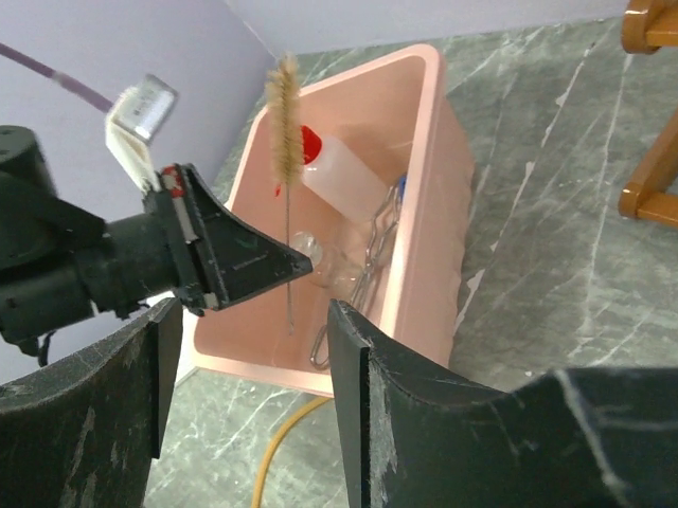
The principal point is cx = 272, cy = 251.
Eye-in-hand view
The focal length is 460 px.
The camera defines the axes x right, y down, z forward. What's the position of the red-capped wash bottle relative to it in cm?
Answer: (6.9, -7.3, 46.4)
